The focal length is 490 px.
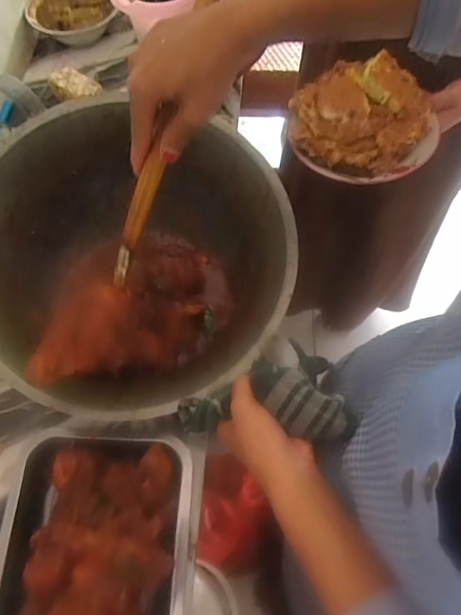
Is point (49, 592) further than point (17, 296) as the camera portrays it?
No

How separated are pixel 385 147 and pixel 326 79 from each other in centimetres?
14.9

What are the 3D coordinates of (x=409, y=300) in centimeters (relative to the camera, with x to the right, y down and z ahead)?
(47.6, -1.7, 132.5)

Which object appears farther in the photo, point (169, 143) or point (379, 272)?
point (379, 272)

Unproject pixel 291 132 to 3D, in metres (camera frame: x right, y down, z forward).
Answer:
(0.082, -0.238, 0.681)

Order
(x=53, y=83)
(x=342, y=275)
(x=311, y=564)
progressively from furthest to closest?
(x=342, y=275), (x=53, y=83), (x=311, y=564)

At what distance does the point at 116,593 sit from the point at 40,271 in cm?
36.0

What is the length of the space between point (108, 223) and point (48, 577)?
15.97 inches

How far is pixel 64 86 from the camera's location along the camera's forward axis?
76.8cm

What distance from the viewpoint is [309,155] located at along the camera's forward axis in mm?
661

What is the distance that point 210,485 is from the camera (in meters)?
1.02

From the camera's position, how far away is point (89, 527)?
449 mm

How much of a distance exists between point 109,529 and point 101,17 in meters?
0.84

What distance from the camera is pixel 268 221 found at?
0.57 meters

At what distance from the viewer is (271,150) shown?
6.124ft

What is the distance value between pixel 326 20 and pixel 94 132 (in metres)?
0.32

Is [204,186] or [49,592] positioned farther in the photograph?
[204,186]

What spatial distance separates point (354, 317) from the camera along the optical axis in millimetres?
1371

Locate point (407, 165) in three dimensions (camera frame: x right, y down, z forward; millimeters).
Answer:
(235, -188, 669)

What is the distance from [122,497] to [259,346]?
0.670ft

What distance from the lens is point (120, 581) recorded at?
16.60 inches

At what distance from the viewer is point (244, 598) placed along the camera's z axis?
109.8 cm

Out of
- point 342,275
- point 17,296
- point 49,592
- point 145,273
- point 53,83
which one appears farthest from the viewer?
point 342,275
